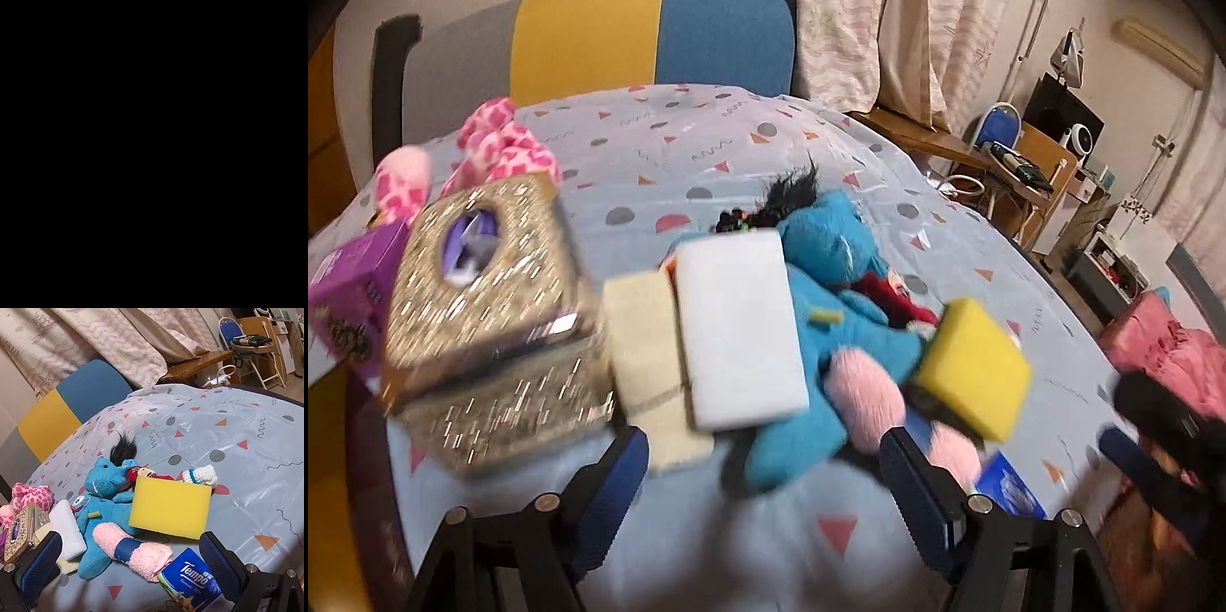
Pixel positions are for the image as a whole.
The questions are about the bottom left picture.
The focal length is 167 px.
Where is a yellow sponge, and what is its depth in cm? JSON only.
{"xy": [169, 507], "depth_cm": 19.9}
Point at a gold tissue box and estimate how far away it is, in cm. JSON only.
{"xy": [25, 532], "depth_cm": 27.4}
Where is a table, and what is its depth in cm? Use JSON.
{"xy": [256, 461], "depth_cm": 21.8}
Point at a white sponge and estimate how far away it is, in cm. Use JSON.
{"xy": [68, 533], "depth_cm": 25.2}
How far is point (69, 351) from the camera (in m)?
0.797
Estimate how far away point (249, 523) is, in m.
0.169
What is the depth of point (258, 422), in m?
0.260
